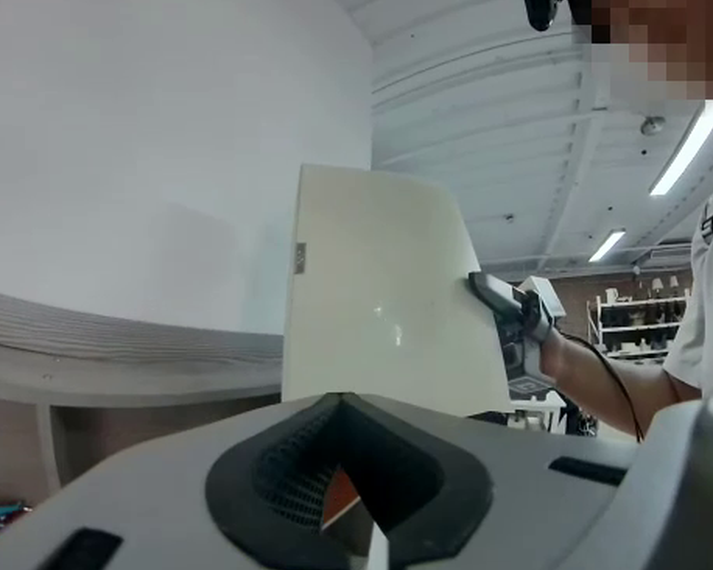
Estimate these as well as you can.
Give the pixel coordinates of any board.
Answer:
375,295
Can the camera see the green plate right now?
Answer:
No
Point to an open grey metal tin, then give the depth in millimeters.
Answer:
No open grey metal tin in view
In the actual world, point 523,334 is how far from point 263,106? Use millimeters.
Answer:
About 628 mm
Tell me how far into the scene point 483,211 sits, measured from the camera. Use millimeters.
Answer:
About 2881 mm
